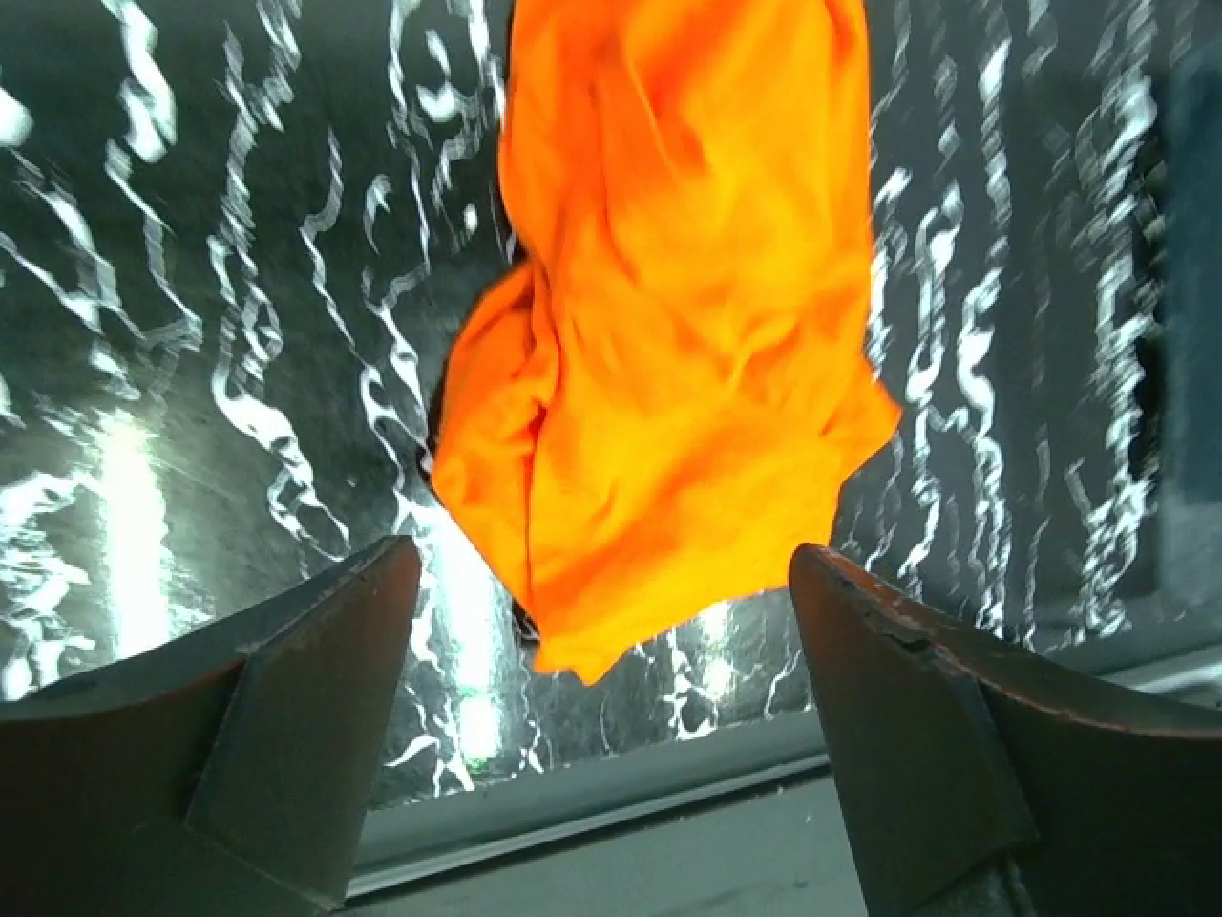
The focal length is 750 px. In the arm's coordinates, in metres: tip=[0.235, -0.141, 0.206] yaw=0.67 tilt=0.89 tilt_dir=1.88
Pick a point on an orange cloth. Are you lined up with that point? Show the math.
Orange cloth: pixel (663, 405)
Spot straight below the gripper: (440, 490)
Gap right in the picture ≈ 0.093 m
Gap up in the picture ≈ 0.036 m
Picture right, in the arm's axes = (cos(yaw), sin(yaw)) = (cos(0.67), sin(0.67)) = (0.784, 0.621)
Picture up, in the arm's axes = (-sin(yaw), cos(yaw)) = (-0.621, 0.784)
Move = gap right × picture right + gap up × picture up = 0.093 × (0.784, 0.621) + 0.036 × (-0.621, 0.784) = (0.051, 0.086) m
New position = tip + move = (0.235, -0.141) + (0.051, 0.086) = (0.286, -0.055) m
Length of the move = √(0.051² + 0.086²) = 0.100 m
Lined up (within 0.02 m)? 0.100 ≥ 0.02, so no
